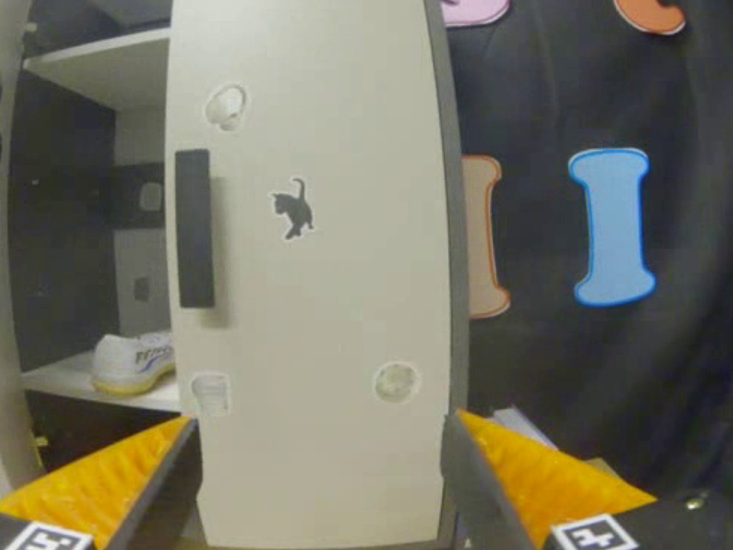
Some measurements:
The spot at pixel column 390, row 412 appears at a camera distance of 17.3 in.
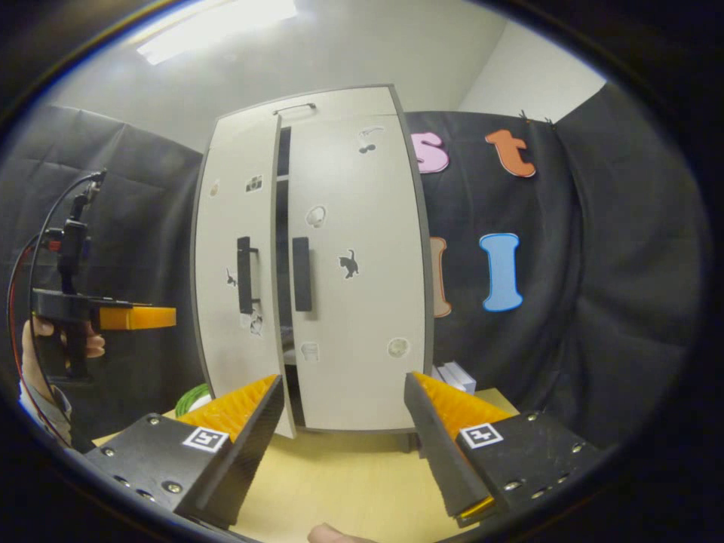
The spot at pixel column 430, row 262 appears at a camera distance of 17.5 in.
